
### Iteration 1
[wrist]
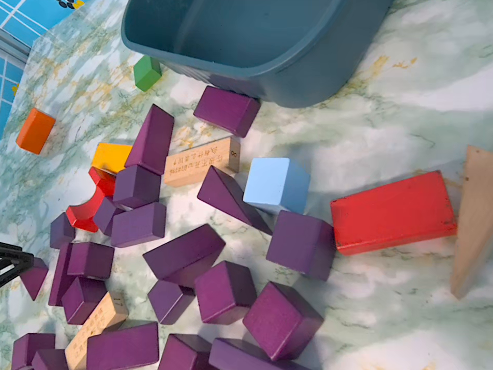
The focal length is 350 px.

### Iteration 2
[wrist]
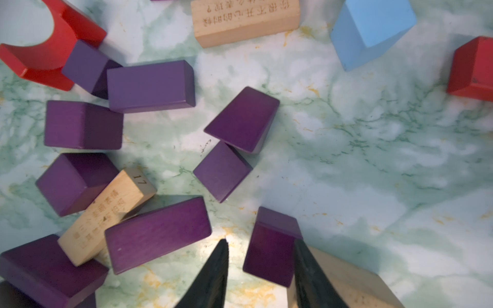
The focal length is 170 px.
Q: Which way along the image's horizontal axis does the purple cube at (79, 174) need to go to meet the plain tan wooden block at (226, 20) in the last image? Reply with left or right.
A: Right
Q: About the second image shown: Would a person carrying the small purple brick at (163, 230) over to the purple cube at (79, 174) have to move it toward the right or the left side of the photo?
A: Left
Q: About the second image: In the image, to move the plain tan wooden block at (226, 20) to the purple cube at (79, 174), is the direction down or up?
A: Down
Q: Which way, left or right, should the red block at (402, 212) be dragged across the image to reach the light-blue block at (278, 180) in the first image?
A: Left
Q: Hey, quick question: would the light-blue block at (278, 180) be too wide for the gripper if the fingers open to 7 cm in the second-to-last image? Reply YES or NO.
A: NO
